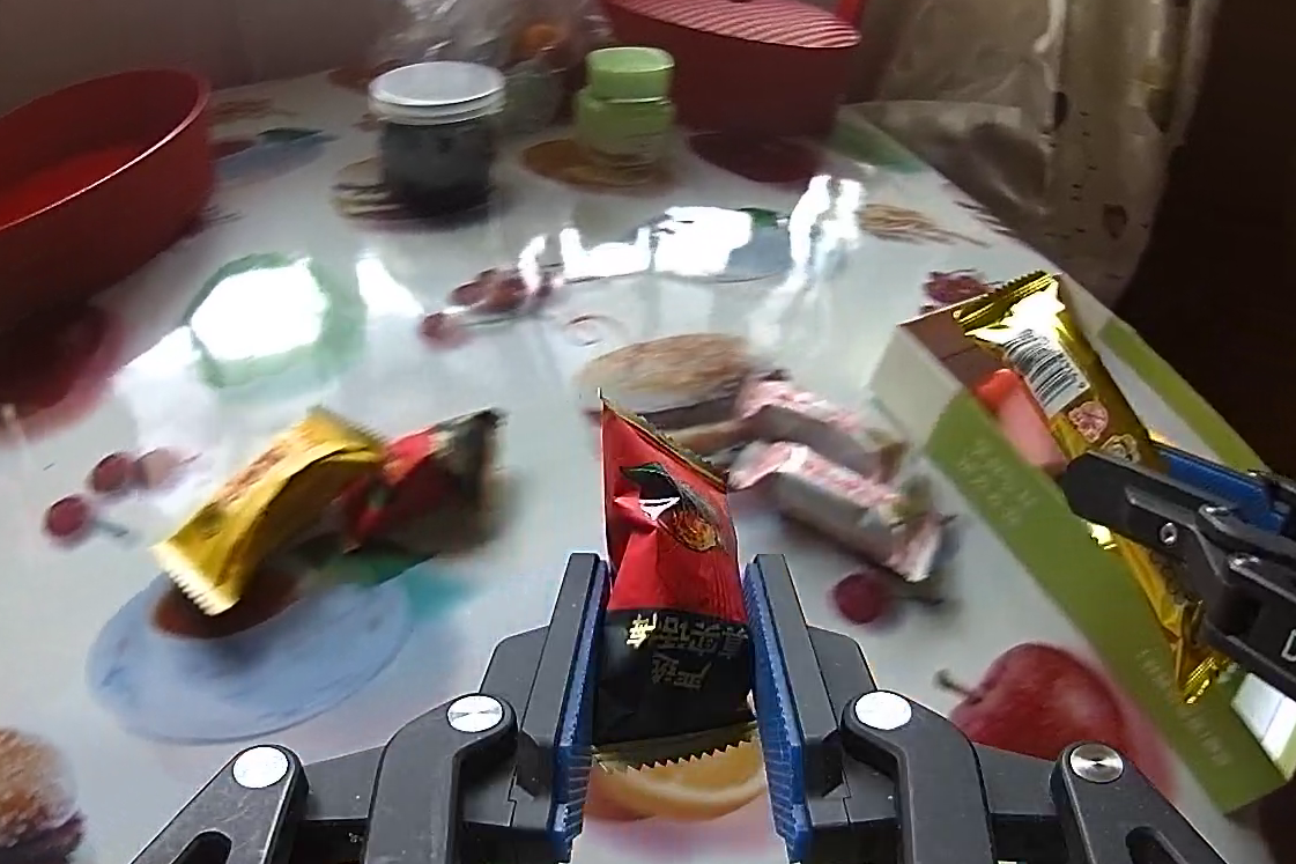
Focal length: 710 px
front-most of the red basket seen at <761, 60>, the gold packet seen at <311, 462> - the gold packet
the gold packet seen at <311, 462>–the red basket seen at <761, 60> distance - 391 millimeters
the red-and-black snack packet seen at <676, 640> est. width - 20 millimeters
